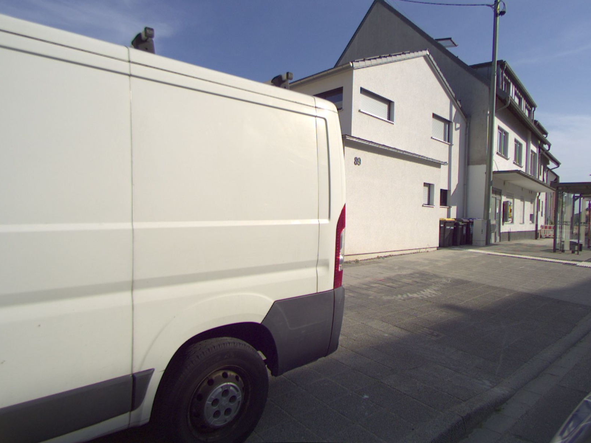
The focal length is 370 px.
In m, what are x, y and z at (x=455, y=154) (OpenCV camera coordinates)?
(6.94, -2.78, 15.69)

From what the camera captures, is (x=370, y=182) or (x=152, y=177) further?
(x=370, y=182)

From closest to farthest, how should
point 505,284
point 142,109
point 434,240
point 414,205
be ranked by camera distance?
point 142,109, point 505,284, point 414,205, point 434,240

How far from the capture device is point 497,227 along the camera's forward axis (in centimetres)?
1677

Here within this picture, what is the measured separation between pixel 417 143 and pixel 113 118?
13.0m

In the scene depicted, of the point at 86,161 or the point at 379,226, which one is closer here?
the point at 86,161

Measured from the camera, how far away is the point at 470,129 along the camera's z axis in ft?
54.0

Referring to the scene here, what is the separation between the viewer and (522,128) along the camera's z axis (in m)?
20.7

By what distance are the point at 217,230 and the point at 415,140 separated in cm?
1261

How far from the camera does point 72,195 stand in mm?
1588

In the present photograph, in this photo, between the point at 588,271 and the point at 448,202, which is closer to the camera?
the point at 588,271

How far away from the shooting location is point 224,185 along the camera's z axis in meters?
2.05

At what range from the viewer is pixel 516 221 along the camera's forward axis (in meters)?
20.2

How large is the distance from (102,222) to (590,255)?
1554cm

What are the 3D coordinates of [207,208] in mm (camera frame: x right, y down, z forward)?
(-473, -68, 1966)

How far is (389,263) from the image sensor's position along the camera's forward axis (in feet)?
31.0

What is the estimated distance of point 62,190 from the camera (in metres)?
1.58

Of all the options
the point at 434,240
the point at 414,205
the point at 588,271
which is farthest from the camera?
the point at 434,240

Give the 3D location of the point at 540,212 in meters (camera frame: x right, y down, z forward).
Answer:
(19.31, -0.66, 28.55)

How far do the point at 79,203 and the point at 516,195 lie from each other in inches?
899

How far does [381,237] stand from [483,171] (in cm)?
835

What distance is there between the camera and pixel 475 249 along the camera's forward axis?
42.3ft

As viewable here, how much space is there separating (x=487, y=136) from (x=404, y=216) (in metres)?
7.50
